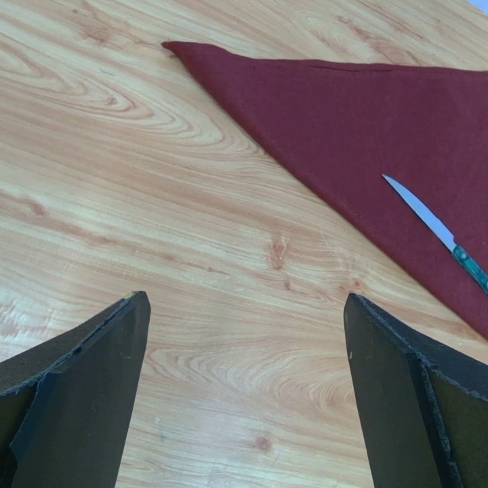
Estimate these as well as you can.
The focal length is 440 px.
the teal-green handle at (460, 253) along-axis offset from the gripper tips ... 235 millimeters
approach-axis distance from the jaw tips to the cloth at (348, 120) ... 327 millimeters
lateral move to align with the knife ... right 205 millimeters
